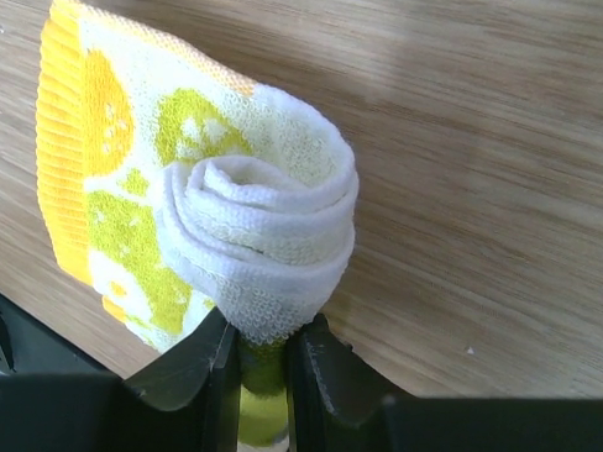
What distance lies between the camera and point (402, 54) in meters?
0.11

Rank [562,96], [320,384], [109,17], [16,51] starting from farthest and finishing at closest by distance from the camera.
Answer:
[16,51]
[109,17]
[562,96]
[320,384]

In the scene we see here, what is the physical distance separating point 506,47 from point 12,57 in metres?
0.18

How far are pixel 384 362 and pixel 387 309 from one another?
23 millimetres

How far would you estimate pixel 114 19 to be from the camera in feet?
0.43

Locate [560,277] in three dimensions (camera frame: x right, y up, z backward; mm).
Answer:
(62, -12, -119)

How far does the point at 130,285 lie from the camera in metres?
0.18

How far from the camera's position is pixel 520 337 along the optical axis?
132 mm

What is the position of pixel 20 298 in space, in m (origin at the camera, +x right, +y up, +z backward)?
(-0.190, -0.049, -0.313)

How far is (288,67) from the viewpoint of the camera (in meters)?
0.13

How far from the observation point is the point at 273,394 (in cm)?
13.4

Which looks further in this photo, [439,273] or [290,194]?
[439,273]

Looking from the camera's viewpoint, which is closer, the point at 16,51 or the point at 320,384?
the point at 320,384

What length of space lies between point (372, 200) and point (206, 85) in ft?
0.18

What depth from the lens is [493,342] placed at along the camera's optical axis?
137mm

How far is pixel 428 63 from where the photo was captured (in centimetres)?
11.1

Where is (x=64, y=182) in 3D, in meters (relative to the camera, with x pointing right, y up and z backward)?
(-0.083, 0.015, -0.166)

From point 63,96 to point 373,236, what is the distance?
105 millimetres

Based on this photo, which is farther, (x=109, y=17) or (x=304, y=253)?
(x=109, y=17)

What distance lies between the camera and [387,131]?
0.12 meters

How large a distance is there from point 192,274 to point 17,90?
0.14 meters

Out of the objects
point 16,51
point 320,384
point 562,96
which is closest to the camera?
point 320,384

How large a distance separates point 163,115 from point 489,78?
8.4 centimetres
